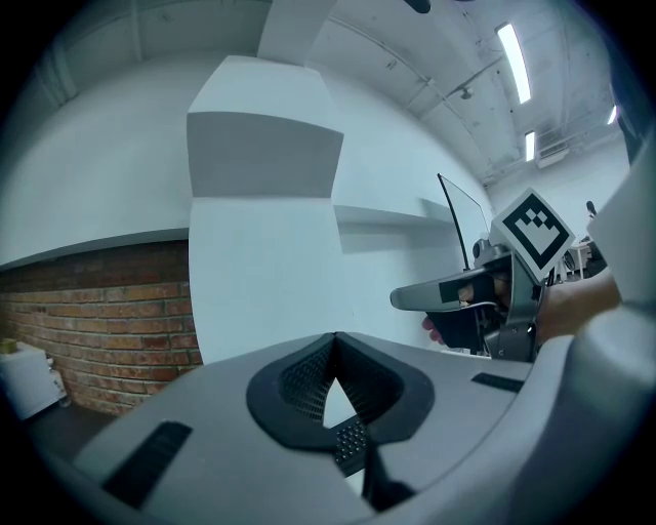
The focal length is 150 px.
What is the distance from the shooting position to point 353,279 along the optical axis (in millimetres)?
692

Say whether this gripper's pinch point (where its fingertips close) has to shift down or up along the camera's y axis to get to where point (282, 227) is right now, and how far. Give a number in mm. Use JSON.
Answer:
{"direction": "up", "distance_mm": 145}

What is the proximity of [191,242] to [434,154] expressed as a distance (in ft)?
6.303

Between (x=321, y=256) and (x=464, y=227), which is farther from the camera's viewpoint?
(x=464, y=227)

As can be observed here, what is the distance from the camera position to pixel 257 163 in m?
0.339

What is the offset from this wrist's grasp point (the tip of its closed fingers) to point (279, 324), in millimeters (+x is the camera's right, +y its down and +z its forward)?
(-129, 105, 247)

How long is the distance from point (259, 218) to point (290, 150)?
0.199m

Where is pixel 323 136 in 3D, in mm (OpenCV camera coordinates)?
(-13, -333, 350)

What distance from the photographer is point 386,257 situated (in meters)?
0.801

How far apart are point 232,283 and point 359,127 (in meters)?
0.990

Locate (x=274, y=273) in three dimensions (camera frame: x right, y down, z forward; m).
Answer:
(-0.136, 0.031, 0.376)

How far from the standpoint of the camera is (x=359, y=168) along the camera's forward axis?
62.0cm

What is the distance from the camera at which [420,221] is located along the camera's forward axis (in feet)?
2.778

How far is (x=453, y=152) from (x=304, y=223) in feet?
9.587

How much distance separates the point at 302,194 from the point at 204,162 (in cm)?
28.2

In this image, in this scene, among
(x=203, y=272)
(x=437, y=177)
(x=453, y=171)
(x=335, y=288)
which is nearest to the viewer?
(x=203, y=272)

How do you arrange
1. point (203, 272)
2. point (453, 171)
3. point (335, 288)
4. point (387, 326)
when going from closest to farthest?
1. point (203, 272)
2. point (335, 288)
3. point (387, 326)
4. point (453, 171)

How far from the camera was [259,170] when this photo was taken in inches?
13.90

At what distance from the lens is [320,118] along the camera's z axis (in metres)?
0.340

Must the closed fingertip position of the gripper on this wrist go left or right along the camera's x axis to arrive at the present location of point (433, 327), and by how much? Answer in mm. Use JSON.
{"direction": "right", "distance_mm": 118}

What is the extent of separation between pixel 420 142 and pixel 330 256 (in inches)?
60.26

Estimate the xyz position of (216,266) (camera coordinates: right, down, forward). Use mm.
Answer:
(-267, 13, 324)

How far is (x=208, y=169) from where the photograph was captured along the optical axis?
0.296 m

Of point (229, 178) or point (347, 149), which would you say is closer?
point (229, 178)

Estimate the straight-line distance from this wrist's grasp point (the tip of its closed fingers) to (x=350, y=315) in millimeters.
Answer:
345

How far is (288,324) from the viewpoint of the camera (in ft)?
1.199

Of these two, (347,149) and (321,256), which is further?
(347,149)
